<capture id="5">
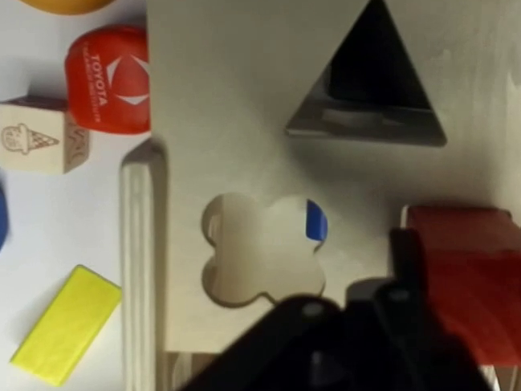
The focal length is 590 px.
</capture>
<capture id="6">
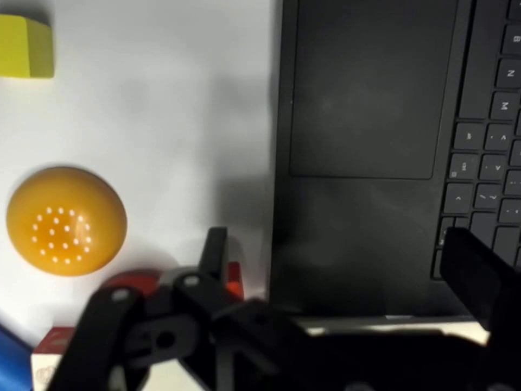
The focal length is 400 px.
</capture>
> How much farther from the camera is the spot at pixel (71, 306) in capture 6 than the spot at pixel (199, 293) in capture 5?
8.5 centimeters.
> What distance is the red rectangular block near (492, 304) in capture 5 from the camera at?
13.3 centimeters.
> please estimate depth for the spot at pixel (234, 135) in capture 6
24.4 centimeters.
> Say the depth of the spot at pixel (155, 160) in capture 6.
24.5 centimeters.
